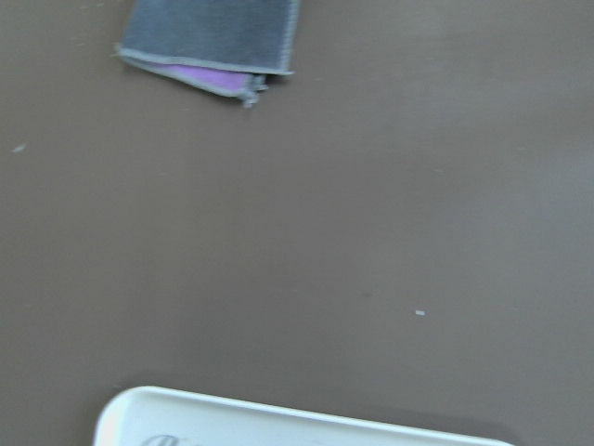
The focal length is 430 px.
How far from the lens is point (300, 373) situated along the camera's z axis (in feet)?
1.018

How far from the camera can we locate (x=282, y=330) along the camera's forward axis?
315mm

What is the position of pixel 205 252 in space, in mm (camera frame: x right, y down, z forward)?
(-71, 23, 327)

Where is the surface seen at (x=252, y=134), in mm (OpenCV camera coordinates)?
(-35, -68, 332)

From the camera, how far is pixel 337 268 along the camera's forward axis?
31.5cm

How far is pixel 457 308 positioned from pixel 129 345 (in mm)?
244

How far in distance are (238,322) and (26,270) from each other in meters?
0.178

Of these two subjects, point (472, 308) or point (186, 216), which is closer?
point (472, 308)

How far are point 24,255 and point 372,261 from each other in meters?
0.275

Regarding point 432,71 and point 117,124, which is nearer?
point 432,71

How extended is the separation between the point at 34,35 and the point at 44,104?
0.063 metres

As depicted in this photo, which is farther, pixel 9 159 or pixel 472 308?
pixel 9 159

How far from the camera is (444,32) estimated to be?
1.059ft

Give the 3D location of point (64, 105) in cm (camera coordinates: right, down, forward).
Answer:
(-19.2, -9.5, 35.2)

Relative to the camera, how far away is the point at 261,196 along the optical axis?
326 millimetres

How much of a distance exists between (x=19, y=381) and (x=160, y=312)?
125 mm

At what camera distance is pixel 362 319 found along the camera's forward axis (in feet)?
1.015

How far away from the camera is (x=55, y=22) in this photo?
361 millimetres

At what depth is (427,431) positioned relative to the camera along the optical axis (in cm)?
29.5

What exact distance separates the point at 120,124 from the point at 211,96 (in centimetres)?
7.7

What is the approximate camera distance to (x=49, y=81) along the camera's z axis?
35.6 centimetres
